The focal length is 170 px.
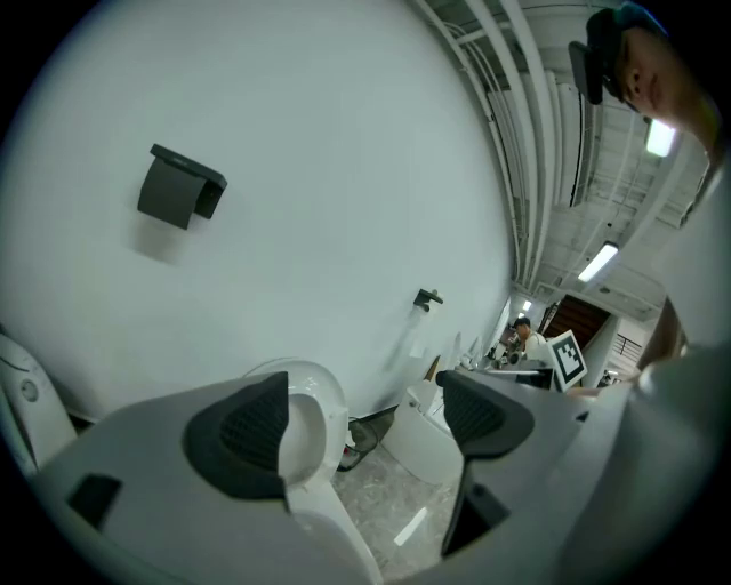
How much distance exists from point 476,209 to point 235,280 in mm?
1514

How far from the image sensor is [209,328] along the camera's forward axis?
1.300 ft

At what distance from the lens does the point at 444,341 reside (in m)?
1.53

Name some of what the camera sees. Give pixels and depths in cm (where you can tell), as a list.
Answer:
- dark holder [177,189]
- raised seat [311,421]: 35.1 cm

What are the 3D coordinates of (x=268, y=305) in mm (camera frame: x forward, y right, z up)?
(493, -296, -44)

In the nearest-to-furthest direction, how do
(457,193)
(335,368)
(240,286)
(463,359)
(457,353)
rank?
(240,286) < (335,368) < (457,193) < (457,353) < (463,359)

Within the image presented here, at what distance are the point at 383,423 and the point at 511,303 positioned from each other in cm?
529.1

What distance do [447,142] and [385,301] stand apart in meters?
0.92

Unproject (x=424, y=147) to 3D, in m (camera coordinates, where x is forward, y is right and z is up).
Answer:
(0.633, 0.270, 0.657)

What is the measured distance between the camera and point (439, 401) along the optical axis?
3.397 ft

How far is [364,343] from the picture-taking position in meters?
0.82

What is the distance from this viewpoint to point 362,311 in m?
0.74

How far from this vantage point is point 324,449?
0.38 metres

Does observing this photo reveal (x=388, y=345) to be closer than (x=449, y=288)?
Yes

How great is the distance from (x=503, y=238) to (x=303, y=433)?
2621 millimetres

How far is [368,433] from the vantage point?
101.7 centimetres

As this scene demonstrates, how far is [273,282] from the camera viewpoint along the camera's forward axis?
18.95 inches

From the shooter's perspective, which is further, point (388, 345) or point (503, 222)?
point (503, 222)
